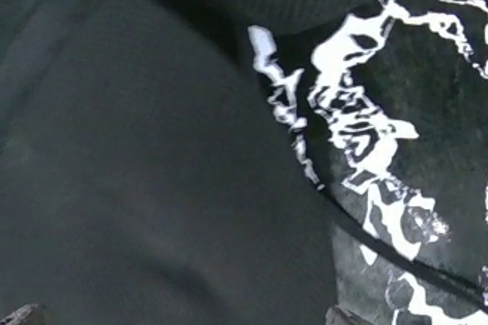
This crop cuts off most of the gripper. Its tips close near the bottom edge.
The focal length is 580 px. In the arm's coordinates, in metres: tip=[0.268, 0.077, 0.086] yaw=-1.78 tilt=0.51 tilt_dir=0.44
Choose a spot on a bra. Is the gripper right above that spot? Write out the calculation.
Bra: at (140, 209)
Going straight down, the gripper lands at: (233, 238)
Gap right in the image ≈ -0.030 m
Gap up in the image ≈ 0.008 m
Image right, in the arm's axes = (cos(yaw), sin(yaw)) = (cos(-1.78), sin(-1.78)) = (-0.208, -0.978)
Image up, in the arm's axes = (-sin(yaw), cos(yaw)) = (0.978, -0.208)
Move = gap right * image right + gap up * image up = -0.030 * (-0.208, -0.978) + 0.008 * (0.978, -0.208) = (0.014, 0.028) m
Target = tip + move = (0.268, 0.077) + (0.014, 0.028) = (0.282, 0.105) m
Distance to move = sqrt(0.014^2 + 0.028^2) = 0.031 m
Lined up (within 0.02 m)? 0.031 >= 0.02, so no
